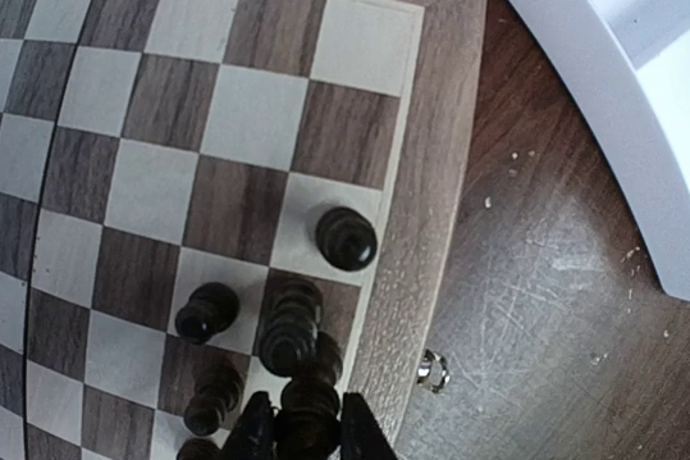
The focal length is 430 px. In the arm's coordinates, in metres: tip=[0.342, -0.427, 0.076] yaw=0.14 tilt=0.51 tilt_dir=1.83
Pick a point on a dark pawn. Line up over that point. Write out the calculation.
Dark pawn: pixel (210, 310)
Spot straight below the gripper: (308, 412)
Gap right in the picture ≈ -0.027 m
Gap up in the picture ≈ 0.021 m
Picture right, in the arm's axes = (cos(yaw), sin(yaw)) = (cos(0.14), sin(0.14)) = (0.990, 0.140)
Picture up, in the arm's axes = (-sin(yaw), cos(yaw)) = (-0.140, 0.990)
Move = gap right * picture right + gap up * picture up = -0.027 * (0.990, 0.140) + 0.021 * (-0.140, 0.990) = (-0.030, 0.017) m
Target = tip + move = (0.342, -0.427) + (-0.030, 0.017) = (0.312, -0.410) m
Distance to move = sqrt((-0.030)^2 + 0.017^2) = 0.034 m
Lined up already (within 0.02 m)? 0.034 >= 0.02, so no
